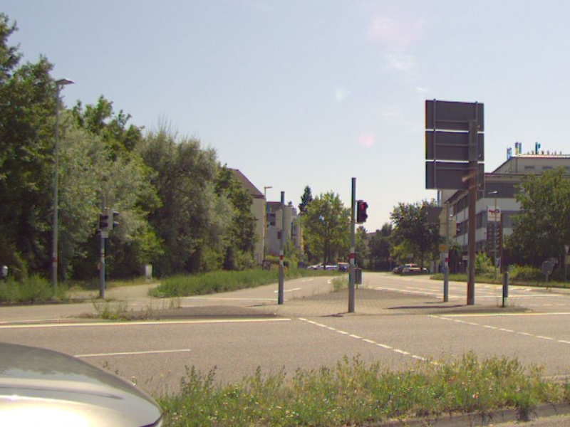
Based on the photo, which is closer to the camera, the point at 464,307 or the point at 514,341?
the point at 514,341

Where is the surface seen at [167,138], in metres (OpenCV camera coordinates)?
(-7.33, -4.50, 45.27)

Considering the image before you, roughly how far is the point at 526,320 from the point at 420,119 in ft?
32.1

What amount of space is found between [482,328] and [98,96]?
26.5 m

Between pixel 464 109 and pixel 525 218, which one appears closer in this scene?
pixel 464 109

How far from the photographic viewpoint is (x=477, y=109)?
24.2 m

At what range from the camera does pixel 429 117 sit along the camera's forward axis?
23.9 m

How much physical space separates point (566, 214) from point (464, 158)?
1341 inches

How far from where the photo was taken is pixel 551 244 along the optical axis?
55.2m

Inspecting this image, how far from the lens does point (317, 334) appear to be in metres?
12.5

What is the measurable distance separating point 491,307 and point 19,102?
18.0 m

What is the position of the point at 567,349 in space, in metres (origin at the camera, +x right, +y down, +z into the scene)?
(4.72, 2.17, 11.27)

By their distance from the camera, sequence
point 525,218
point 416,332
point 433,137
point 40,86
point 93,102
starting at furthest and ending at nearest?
point 525,218, point 93,102, point 40,86, point 433,137, point 416,332

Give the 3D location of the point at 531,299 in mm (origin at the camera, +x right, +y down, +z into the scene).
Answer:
(8647, 2885, 23792)

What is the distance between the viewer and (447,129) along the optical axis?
24.0 metres

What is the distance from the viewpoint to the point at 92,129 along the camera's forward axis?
116 feet

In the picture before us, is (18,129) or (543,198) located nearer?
(18,129)

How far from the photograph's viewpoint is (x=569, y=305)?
2128cm

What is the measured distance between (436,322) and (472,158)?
10353mm

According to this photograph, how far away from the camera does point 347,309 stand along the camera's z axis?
18204mm

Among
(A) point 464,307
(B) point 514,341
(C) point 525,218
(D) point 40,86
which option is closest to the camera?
(B) point 514,341

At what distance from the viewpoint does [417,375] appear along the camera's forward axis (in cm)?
743

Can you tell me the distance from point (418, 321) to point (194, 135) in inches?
1231
